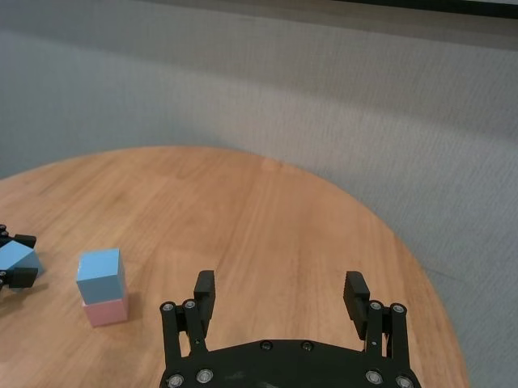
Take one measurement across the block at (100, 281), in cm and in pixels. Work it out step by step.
Physical span ~ 4.1 cm
Edge pixels: (95, 251), (104, 301)
Span in the image = sqrt((104 - 95)**2 + (301 - 251)**2) = 51 px
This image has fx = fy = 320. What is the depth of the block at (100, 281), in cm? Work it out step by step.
Distance from the camera = focal length * physical span / span in the image = 320 * 4.1 / 51 = 25.7 cm
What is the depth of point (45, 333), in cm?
26.8
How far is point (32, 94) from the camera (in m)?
0.75
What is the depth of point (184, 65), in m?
0.53
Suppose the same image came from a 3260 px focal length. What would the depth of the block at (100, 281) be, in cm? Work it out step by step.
Distance from the camera = focal length * physical span / span in the image = 3260 * 4.1 / 51 = 262.1 cm
